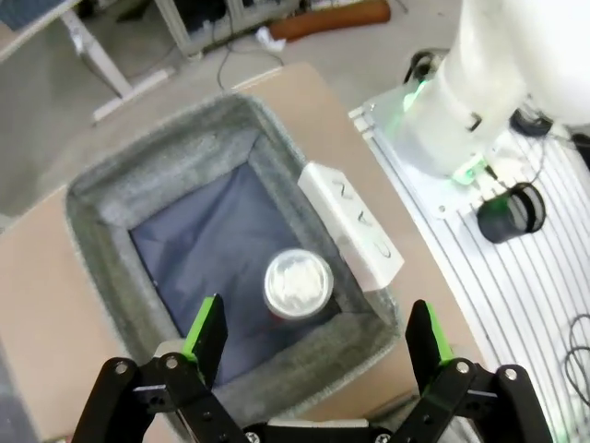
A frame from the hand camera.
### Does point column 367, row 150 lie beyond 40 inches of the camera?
No.

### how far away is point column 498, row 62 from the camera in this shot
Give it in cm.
About 26.6 centimeters.

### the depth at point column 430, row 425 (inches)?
About 2.7 inches.

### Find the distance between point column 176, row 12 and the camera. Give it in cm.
About 104.5 centimeters.

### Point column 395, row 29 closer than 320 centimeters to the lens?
Yes.

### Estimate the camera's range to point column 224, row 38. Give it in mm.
About 1341 millimeters.

